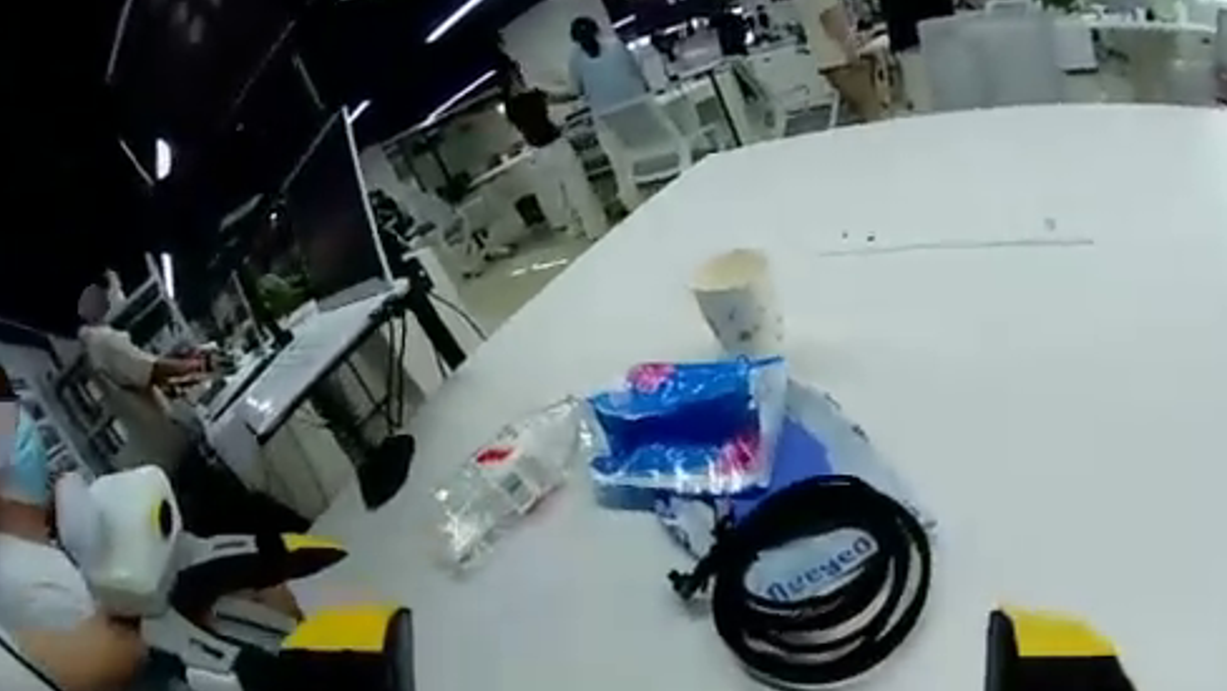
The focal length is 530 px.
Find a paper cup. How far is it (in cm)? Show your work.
Location: (735, 292)
Endpoints: (703, 314), (776, 296)
Size in pixels = sqrt((776 - 703)^2 + (314 - 296)^2) = 75 px
Real size: about 5.7 cm
Depth = focal length * real size / size in pixels = 530 * 5.7 / 75 = 40.3 cm
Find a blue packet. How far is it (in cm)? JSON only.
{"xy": [690, 425], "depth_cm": 34.1}
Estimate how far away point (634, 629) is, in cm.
27.3
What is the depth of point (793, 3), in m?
2.28
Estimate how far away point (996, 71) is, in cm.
116.4
